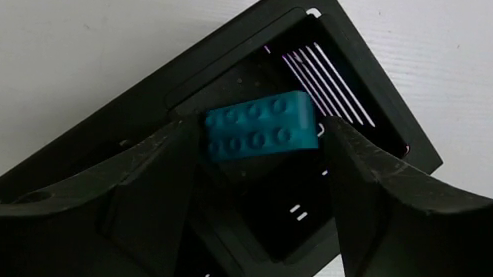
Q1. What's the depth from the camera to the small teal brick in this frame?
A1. Depth: 14.3 cm.

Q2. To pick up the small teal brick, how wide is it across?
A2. That'd be about 2.0 cm.

